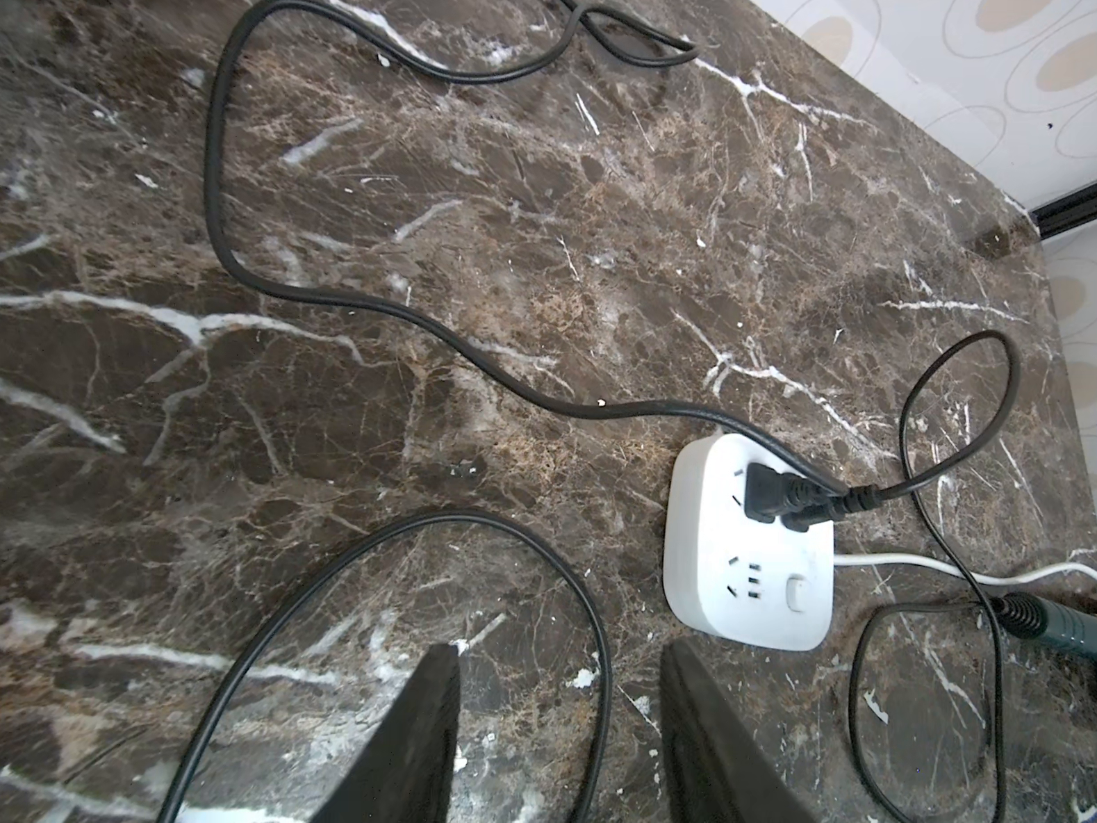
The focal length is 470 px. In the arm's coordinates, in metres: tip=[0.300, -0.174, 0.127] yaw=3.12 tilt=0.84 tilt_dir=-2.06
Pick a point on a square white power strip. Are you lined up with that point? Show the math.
Square white power strip: at (749, 575)
Where the gripper would land if it went straight down: (432, 601)
Gap right in the image ≈ 0.151 m
Gap up in the image ≈ 0.006 m
Image right, in the arm's axes = (cos(yaw), sin(yaw)) = (cos(3.12), sin(3.12)) = (-1.000, 0.022)
Image up, in the arm's axes = (-sin(yaw), cos(yaw)) = (-0.022, -1.000)
Move = gap right × image right + gap up × image up = 0.151 × (-1.000, 0.022) + 0.006 × (-0.022, -1.000) = (-0.151, -0.003) m
Target = tip + move = (0.300, -0.174) + (-0.151, -0.003) = (0.149, -0.177) m
Length of the move = √((-0.151)² + (-0.003)²) = 0.151 m
Lined up (within 0.02 m)? 0.151 ≥ 0.02, so no
